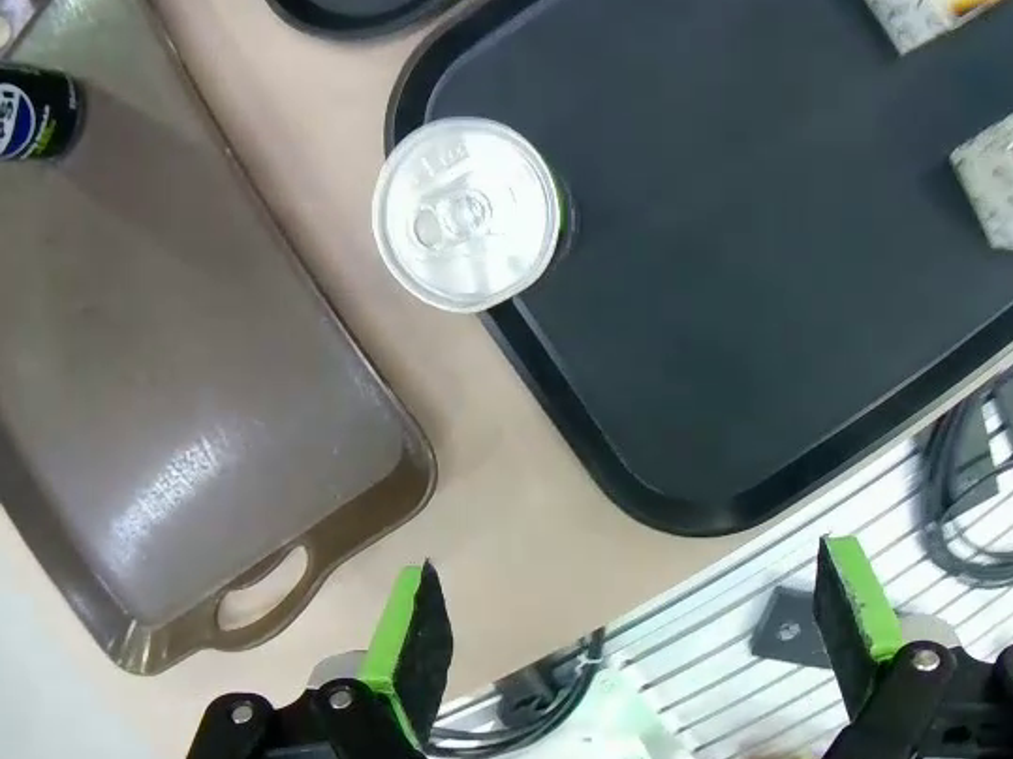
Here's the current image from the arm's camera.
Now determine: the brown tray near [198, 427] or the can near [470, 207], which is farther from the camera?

Looks like the brown tray.

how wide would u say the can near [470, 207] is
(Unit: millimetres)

Maybe 52 mm.

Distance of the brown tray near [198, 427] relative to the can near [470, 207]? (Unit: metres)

It comes to 0.236 m.

